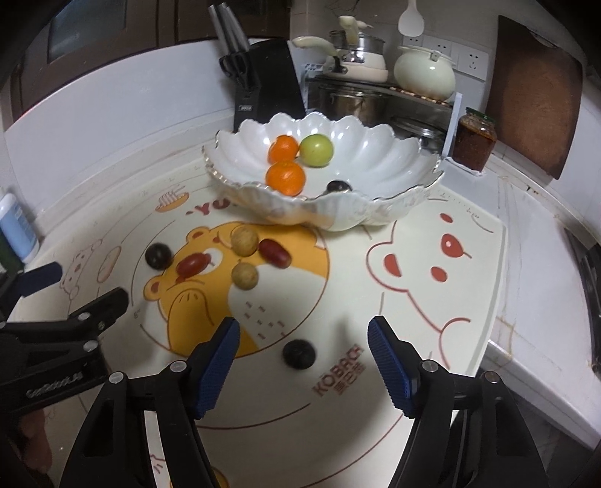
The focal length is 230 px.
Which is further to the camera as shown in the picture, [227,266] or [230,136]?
[230,136]

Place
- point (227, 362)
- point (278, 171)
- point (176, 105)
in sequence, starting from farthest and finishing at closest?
point (176, 105), point (278, 171), point (227, 362)

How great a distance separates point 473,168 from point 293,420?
578 mm

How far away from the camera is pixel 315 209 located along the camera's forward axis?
171 millimetres

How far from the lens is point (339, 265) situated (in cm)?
20.4

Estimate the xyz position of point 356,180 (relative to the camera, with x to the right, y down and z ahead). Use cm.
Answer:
(7.7, -8.8, 30.6)

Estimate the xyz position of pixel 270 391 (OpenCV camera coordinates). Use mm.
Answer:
(-19, 93, 125)

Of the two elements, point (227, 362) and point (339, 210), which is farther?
point (339, 210)

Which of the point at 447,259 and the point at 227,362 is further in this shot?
the point at 447,259

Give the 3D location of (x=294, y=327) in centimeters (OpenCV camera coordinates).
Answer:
(-0.5, 6.0, 16.0)

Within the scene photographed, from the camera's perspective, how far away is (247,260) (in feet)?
0.674

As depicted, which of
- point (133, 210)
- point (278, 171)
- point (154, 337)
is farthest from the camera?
point (133, 210)

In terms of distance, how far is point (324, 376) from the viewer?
0.133 m

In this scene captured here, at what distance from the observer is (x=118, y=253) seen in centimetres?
21.1

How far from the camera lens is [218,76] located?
405 millimetres

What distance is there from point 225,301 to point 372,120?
1.838ft

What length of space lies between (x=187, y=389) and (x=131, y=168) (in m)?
0.476

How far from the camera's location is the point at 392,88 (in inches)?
17.38

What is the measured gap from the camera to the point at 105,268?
0.194 meters

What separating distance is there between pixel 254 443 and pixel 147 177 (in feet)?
1.442

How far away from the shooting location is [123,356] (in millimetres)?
129

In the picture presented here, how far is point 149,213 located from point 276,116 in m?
0.250

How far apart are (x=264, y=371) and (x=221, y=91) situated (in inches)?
21.97
